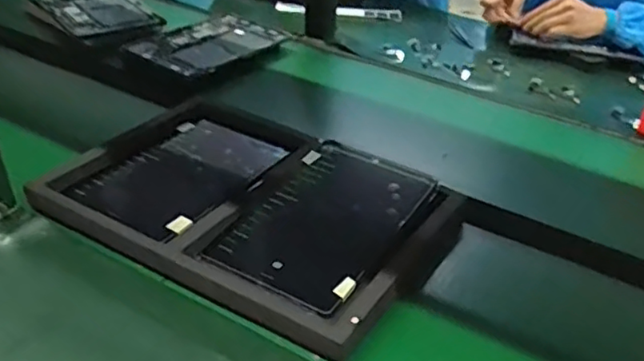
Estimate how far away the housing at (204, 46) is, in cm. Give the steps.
Opposite edges: (123, 49), (286, 35)
Physical span ~ 29.2 cm
Apparent span = sqrt((286 - 123)**2 + (49 - 35)**2) = 164 px
Focal length ~ 620 px
Distance from the camera = focal length * physical span / apparent span = 620 * 29.2 / 164 = 110.4 cm
